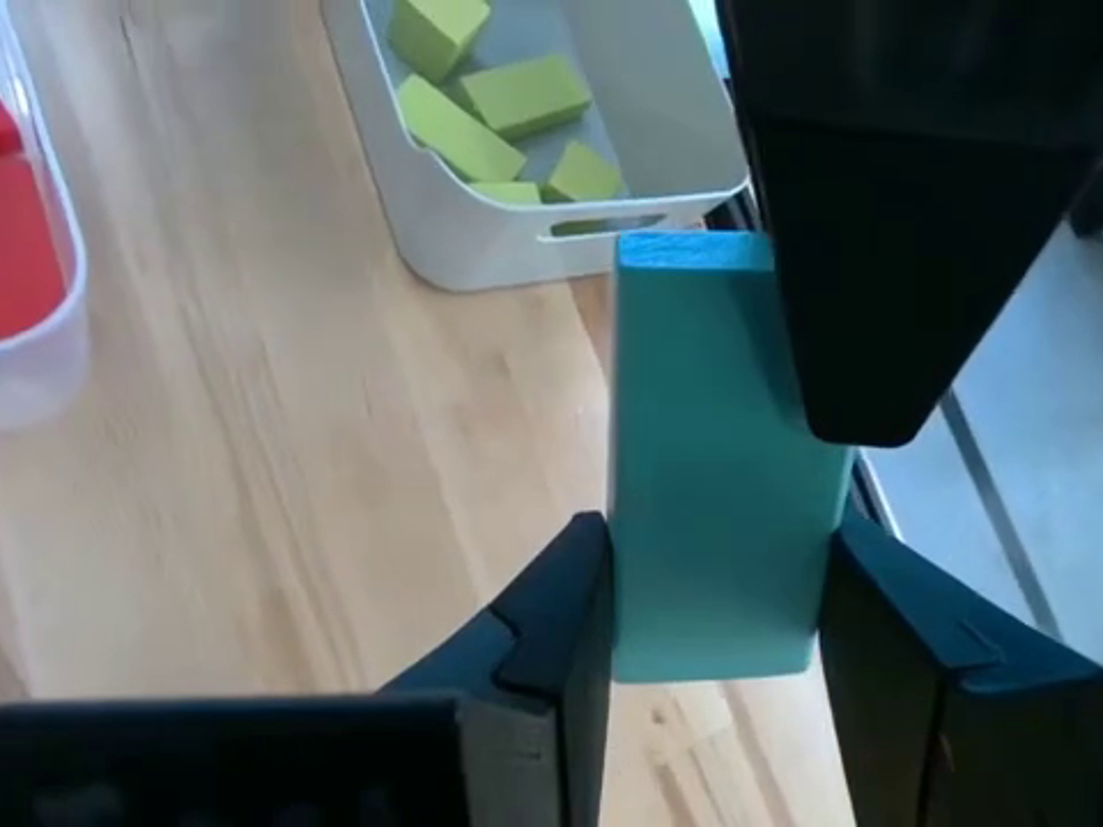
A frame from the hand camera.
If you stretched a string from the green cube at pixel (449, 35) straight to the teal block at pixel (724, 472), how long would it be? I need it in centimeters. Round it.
30 cm
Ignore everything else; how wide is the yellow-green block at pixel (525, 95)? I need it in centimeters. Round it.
3 cm
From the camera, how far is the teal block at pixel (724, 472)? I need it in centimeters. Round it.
9 cm
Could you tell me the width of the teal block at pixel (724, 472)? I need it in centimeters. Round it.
3 cm
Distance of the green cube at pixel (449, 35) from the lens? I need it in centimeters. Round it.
32 cm
